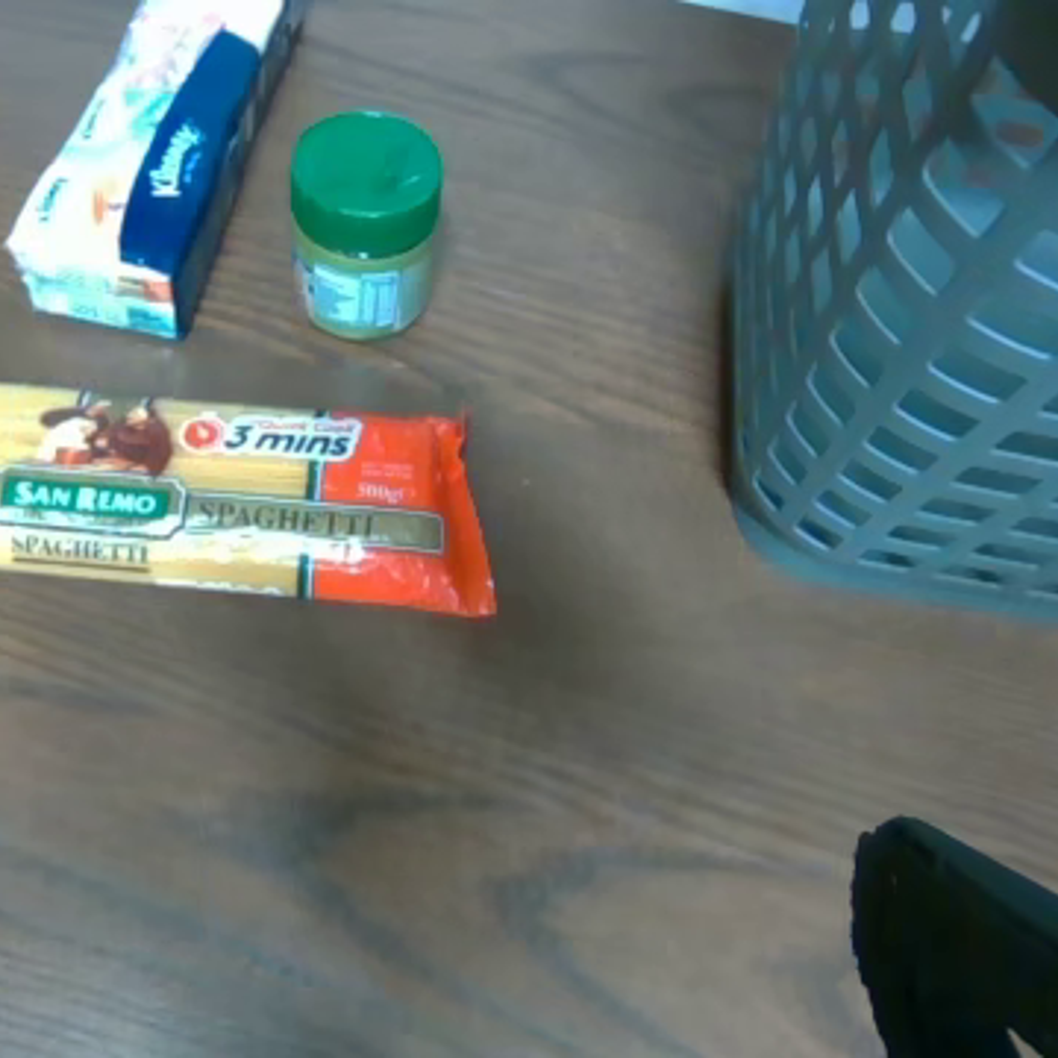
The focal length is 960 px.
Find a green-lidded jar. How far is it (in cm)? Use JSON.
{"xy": [368, 163], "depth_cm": 40.2}
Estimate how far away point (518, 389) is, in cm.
45.7
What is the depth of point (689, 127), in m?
0.555
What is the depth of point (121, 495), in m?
0.381
